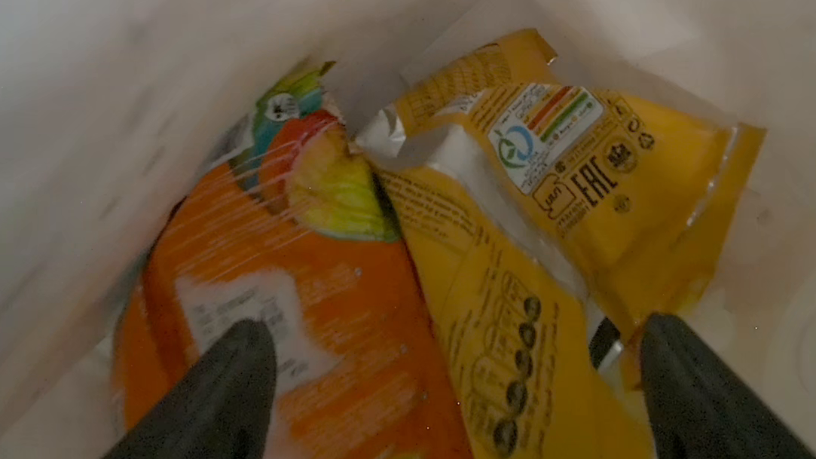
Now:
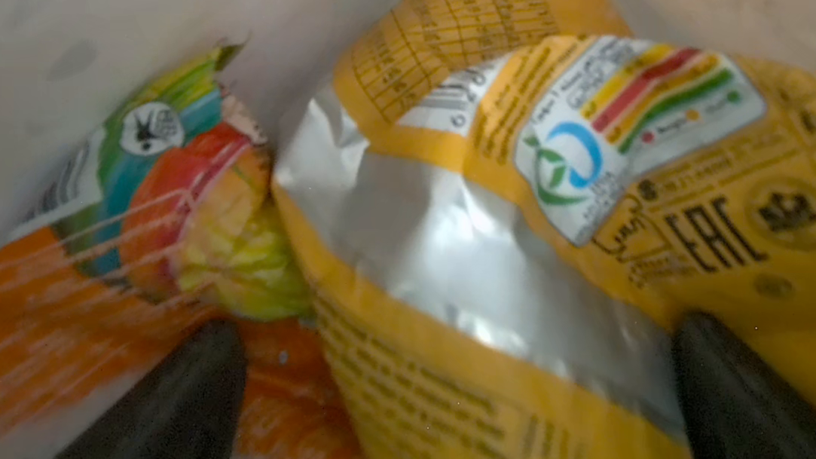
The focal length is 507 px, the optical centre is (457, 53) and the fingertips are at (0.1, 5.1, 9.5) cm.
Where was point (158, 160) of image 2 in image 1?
[284, 124]
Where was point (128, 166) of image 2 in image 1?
[268, 127]
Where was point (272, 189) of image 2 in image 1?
[349, 150]
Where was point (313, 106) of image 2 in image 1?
[381, 113]
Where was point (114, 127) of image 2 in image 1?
[262, 106]
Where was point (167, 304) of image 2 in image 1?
[280, 215]
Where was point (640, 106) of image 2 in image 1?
[550, 117]
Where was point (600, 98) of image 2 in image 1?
[531, 113]
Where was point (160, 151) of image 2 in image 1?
[285, 119]
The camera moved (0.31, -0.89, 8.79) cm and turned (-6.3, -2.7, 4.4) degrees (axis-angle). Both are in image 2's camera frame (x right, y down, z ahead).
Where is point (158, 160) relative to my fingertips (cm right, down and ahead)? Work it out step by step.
In image 1: (284, 124)
Lens distortion: small
Corrected for the turn = (284, 124) rotated by (6.3, 2.7, -4.4) degrees = (316, 79)
Parallax in x = 316 - 158 = 158 px
Pixels from centre = 316 - 457 = -141 px
Depth = (focal length * move right - pixels from centre * move ahead) / parallax = (507 * 0.31 - (-141) * 8.79) / 158 = (157.17 - (-1239.39)) / 158 = 1396.56 / 158 = 8.8 cm
Right of the camera = (x - centre x) * depth / focal length = (158 - 457) * 8.8 / 507 = -5.2 cm
Down from the camera = (y - centre y) * depth / focal length = (160 - 53) * 8.8 / 507 = 1.9 cm
Offset = (right, down, depth) - fingertips = (-5.2, 1.9, 8.8) - (0.1, 5.1, 9.5) = (-5.3, -3.2, -0.7) cm
Would closing now pinch that exact spot? no
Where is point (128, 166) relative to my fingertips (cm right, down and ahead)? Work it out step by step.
In image 1: (268, 127)
Lens distortion: small
Corrected for the turn = (268, 127) rotated by (6.3, 2.7, -4.4) degrees = (301, 83)
Parallax in x = 301 - 128 = 173 px
Pixels from centre = 301 - 457 = -156 px
Depth = (focal length * move right - pixels from centre * move ahead) / parallax = (507 * 0.31 - (-156) * 8.79) / 173 = (157.17 - (-1371.24)) / 173 = 1528.41 / 173 = 8.8 cm
Right of the camera ~ -5.7 cm
Down from the camera ~ 1.8 cm
Offset = (right, down, depth) - fingertips = (-5.7, 1.8, 8.8) - (0.1, 5.1, 9.5) = (-5.8, -3.3, -0.7) cm
Would closing now pinch that exact spot? no
